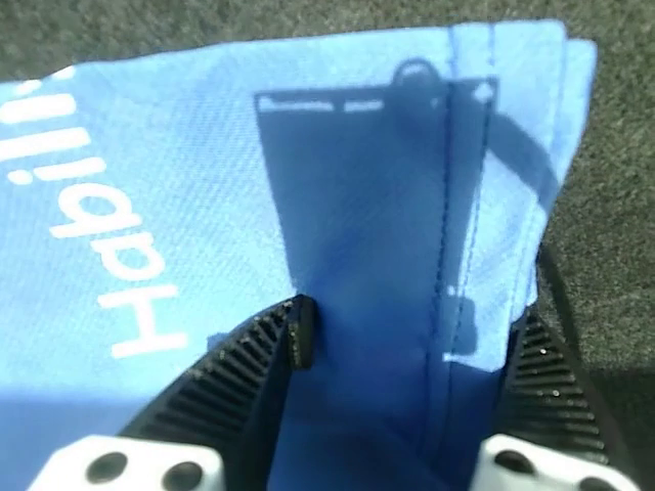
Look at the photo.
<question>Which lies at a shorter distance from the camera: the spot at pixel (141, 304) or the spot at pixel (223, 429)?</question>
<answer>spot at pixel (223, 429)</answer>
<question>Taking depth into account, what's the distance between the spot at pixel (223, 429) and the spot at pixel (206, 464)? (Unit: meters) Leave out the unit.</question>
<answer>0.011</answer>
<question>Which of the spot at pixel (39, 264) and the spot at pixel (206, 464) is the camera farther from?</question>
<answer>spot at pixel (39, 264)</answer>
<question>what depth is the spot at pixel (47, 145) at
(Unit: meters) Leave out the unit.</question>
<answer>0.109</answer>
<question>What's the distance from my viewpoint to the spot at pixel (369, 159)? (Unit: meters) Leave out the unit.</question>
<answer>0.107</answer>
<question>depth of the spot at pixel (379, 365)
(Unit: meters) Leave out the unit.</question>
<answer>0.122</answer>
